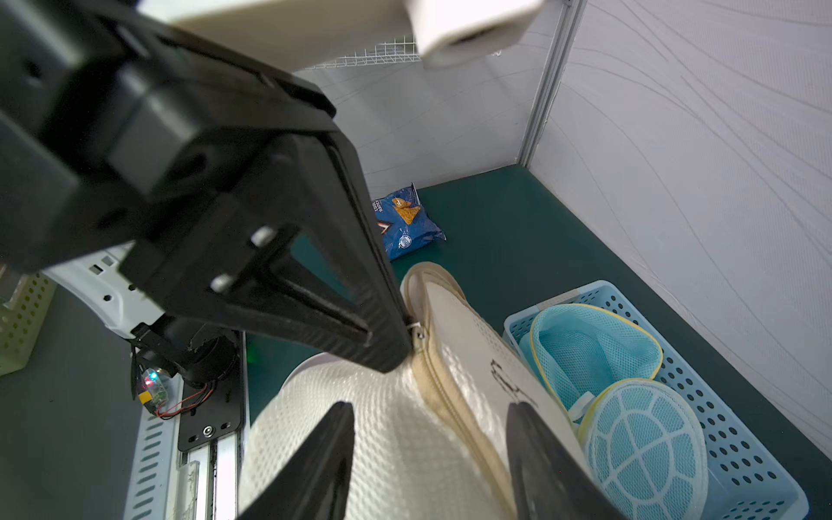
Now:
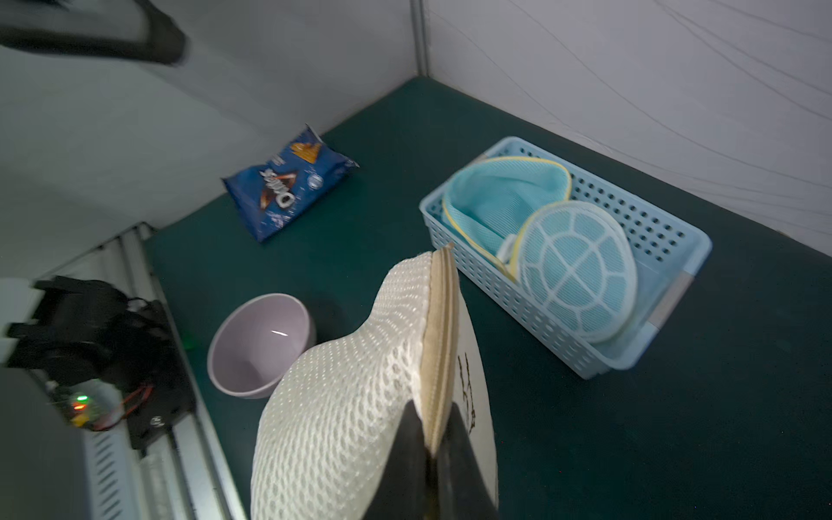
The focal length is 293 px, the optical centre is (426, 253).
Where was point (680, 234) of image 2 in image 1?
[771, 474]
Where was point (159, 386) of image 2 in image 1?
[217, 392]
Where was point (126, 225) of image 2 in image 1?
hidden
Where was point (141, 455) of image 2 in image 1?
[182, 459]
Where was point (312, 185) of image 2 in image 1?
[401, 244]
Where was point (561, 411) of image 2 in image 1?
out of view
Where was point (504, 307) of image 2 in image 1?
hidden
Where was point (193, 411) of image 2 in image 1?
[238, 432]
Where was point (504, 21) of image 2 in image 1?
[622, 159]
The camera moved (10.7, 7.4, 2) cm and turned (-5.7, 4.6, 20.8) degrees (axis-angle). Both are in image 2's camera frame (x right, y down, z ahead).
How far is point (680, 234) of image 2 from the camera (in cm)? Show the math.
In image 1: (771, 474)
Lens distortion: small, but non-square pixels can throw off triangulation
Estimated depth ≈ 37.8 cm
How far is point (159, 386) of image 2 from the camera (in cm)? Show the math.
In image 1: (217, 392)
Lens distortion: small
Corrected for the turn = (217, 392) rotated by (5.7, -4.6, -20.8) degrees = (252, 433)
Parallax in x = 252 − 159 = 93 px
Pixels from centre = 252 − 426 = -174 px
Depth = (focal length × move right − pixels from centre × move ahead) ÷ parallax = (293 × 10.7 − (-174) × 2) ÷ 93 = (3135.1 − (-348)) ÷ 93 = 3483.1 ÷ 93 = 37.5 cm
